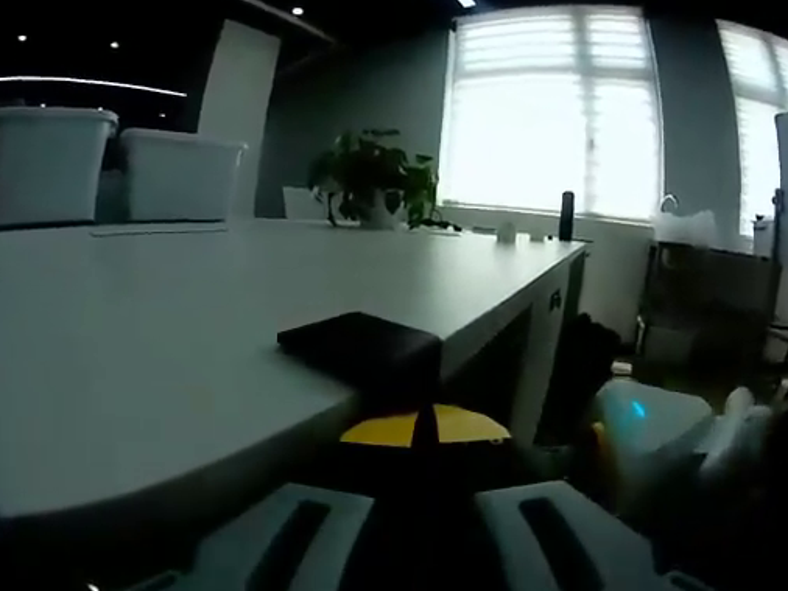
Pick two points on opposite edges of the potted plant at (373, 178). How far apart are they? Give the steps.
Physical size ≈ 40.0 cm
Opposite edges: (309, 178), (436, 178)
Size in pixels = 436 - 309 = 127 px
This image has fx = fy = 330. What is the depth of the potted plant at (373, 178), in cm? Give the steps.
Distance = focal length · physical size / size in pixels = 330 · 40.0 / 127 = 103.9 cm
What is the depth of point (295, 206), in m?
1.519
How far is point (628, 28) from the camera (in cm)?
178.4
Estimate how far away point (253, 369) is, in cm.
9.9
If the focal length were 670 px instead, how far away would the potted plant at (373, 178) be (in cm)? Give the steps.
Distance = focal length · physical size / size in pixels = 670 · 40.0 / 127 = 211.0 cm
